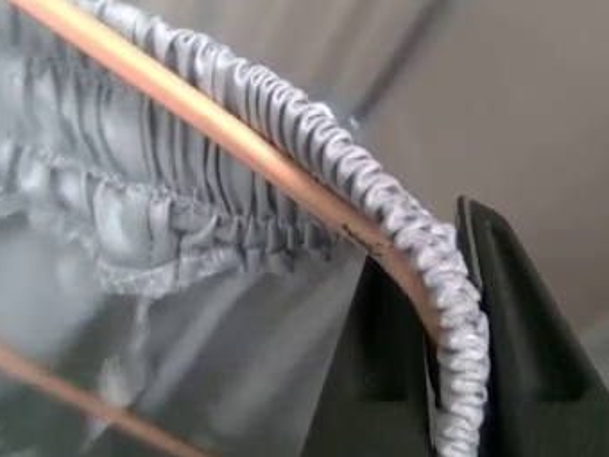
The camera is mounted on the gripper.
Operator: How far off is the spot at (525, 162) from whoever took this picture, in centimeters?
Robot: 122.4 centimeters
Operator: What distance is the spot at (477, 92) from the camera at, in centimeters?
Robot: 132.1 centimeters
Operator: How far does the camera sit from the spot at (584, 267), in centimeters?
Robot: 112.1 centimeters
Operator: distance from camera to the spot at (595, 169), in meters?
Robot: 1.095 meters
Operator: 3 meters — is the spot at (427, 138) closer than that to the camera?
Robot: yes
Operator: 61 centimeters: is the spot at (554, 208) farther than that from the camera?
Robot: yes
